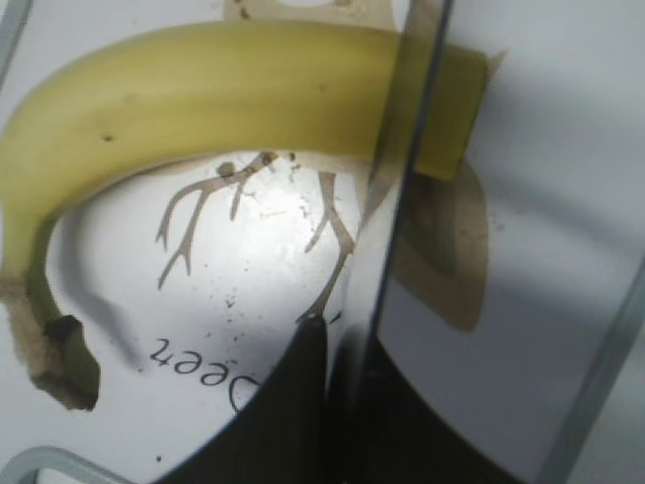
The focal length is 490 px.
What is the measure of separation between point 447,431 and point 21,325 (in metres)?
0.121

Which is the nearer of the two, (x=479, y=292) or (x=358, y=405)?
(x=358, y=405)

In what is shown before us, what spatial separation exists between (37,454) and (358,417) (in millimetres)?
146

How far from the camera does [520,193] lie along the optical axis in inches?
5.96

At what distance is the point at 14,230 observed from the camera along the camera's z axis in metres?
0.139

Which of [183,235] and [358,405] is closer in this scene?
[358,405]

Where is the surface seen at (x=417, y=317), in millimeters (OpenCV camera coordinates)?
(29, 28, 156)

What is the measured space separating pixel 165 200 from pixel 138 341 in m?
0.048

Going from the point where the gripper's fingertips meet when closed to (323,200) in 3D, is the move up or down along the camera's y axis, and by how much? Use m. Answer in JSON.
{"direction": "up", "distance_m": 0.041}

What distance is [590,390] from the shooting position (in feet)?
0.506

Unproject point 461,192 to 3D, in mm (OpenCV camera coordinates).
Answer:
(42, -11, 153)

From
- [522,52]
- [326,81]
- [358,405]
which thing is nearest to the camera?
[358,405]

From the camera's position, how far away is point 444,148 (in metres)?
0.128

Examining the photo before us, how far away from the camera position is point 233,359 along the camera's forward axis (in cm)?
16.2

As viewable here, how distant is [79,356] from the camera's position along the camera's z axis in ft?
0.473

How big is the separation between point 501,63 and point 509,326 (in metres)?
0.080

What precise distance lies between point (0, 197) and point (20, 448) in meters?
0.093

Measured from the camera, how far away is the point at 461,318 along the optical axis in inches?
6.11

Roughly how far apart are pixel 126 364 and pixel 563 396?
0.461 ft

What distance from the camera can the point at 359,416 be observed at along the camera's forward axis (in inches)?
3.13

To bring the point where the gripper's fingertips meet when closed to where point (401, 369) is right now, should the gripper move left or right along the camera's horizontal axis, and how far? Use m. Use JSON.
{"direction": "right", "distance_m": 0.022}

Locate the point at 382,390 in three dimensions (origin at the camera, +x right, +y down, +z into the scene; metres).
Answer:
(0.010, 0.028, 0.086)

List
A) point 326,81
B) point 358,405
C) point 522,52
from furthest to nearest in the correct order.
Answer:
1. point 522,52
2. point 326,81
3. point 358,405

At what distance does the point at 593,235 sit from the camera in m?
0.151

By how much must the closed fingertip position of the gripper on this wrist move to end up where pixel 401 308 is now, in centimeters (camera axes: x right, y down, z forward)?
(2.2, -0.7, 3.6)

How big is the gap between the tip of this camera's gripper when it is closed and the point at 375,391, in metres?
0.036

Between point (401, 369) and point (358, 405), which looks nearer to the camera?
point (358, 405)
